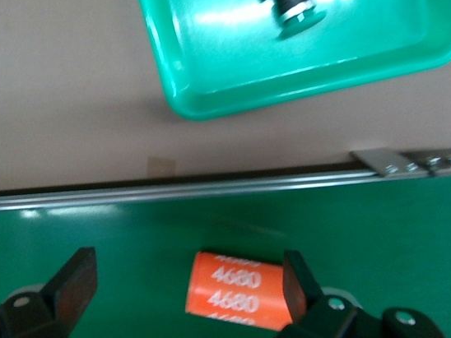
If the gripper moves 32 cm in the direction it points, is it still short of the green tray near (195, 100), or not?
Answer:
no
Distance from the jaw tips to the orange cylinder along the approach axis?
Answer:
That'd be 7.1 cm.
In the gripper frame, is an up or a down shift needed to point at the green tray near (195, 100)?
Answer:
It's up in the gripper's frame.
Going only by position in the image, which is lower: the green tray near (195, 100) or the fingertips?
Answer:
In the image, the fingertips appear lower than the green tray near (195, 100).
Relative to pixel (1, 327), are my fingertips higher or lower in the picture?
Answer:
The fingertips are higher in the picture.
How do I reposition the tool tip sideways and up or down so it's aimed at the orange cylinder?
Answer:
2.8 cm right and 6.4 cm down.
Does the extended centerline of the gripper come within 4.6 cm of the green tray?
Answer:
no
